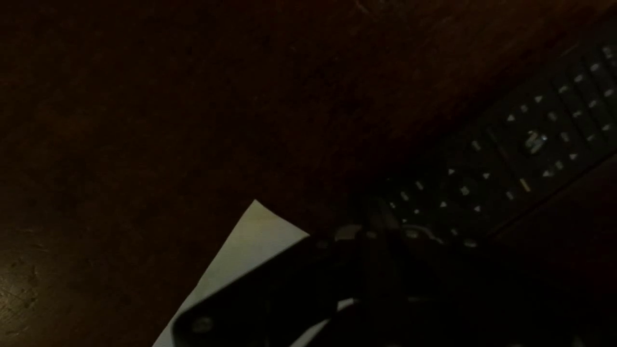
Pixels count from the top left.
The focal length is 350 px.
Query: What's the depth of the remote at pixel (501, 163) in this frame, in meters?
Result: 0.168 meters
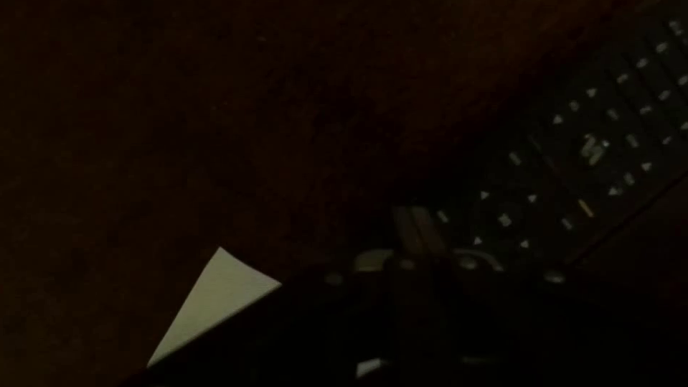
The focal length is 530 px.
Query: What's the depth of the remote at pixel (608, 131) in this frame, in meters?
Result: 0.184 meters
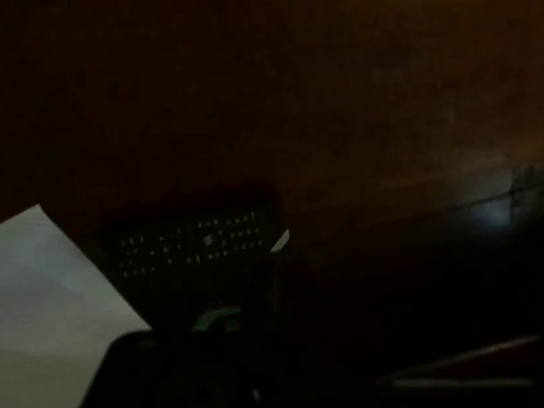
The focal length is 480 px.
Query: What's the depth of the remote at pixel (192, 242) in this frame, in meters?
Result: 0.432 meters
